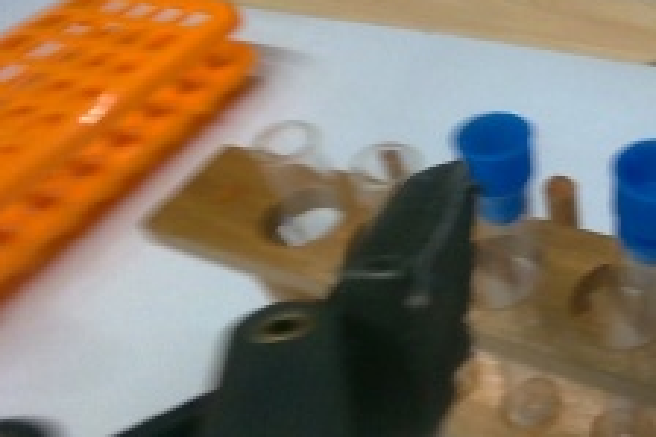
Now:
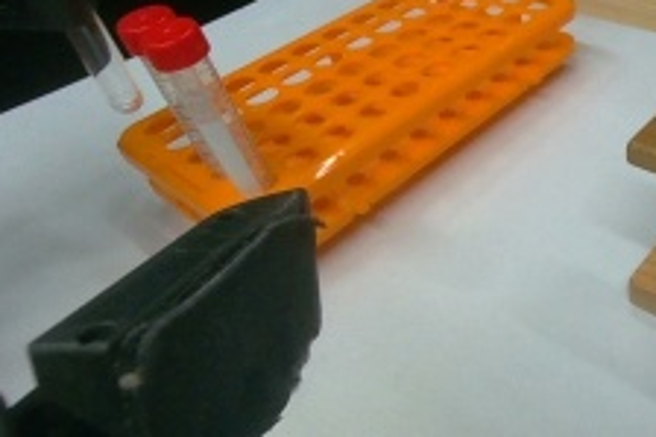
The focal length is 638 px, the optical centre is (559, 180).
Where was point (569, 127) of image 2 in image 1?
hidden
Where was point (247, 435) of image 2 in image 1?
on the gripper
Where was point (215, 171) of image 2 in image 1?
out of view
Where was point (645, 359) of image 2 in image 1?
out of view
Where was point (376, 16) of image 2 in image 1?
out of view
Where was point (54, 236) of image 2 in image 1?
out of view
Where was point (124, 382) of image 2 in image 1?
on the gripper
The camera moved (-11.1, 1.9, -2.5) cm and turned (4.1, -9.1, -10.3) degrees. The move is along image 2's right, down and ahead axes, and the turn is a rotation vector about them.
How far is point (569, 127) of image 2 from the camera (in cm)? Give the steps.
In image 1: hidden, so can't triangulate
Depth ~ 37.2 cm
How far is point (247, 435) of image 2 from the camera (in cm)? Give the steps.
In image 1: it moves with the camera, so can't triangulate
Depth ~ 7.0 cm
